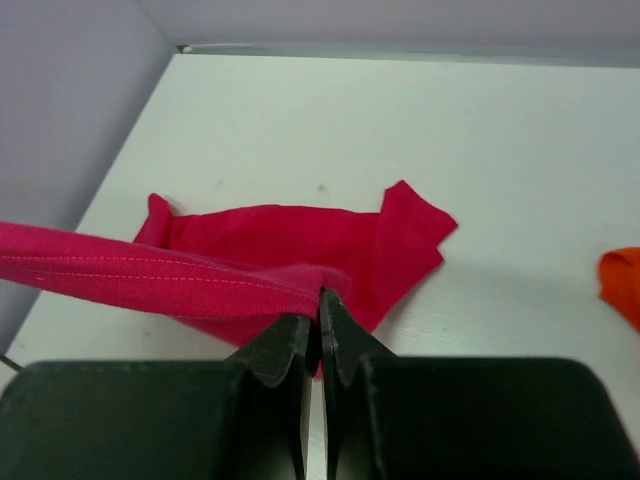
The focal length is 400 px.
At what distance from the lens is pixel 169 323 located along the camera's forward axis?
0.61m

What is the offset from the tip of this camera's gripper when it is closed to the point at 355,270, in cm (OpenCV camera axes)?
(5.3, 2.2, 38.4)

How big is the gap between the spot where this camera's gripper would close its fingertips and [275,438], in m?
0.10

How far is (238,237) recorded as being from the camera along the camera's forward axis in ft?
2.02

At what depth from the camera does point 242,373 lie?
33 millimetres

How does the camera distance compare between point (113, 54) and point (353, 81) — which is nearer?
point (353, 81)

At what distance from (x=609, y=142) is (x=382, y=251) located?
31.8cm

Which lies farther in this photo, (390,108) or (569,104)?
(390,108)

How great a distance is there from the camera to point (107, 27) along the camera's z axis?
774 mm

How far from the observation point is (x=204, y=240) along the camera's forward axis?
64.1cm

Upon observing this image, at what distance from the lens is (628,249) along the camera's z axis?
0.43 m

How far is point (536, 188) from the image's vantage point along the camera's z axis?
50.3 centimetres

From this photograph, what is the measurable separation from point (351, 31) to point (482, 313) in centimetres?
50.6

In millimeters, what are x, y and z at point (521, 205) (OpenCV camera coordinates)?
(262, -42, 501)

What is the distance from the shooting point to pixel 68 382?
3.2cm

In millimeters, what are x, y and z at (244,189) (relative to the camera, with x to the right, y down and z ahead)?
(-121, -82, 661)

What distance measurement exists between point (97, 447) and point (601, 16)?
26.67 inches

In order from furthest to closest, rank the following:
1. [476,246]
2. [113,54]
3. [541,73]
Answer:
[113,54] > [541,73] > [476,246]

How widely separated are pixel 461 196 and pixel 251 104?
0.42 metres

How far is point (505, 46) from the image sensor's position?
0.59 metres

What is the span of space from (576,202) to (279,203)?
0.41 m

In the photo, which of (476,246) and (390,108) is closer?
(476,246)

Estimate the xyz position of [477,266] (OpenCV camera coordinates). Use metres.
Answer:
(0.201, 0.035, 0.490)

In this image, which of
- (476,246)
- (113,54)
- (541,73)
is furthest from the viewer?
(113,54)

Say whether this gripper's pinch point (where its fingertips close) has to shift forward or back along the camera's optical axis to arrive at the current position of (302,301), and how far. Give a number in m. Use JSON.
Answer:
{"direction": "back", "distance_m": 0.026}

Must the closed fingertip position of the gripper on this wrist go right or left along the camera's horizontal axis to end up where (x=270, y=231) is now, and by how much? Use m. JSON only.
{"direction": "left", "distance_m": 0.070}

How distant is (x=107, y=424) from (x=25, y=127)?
852 millimetres
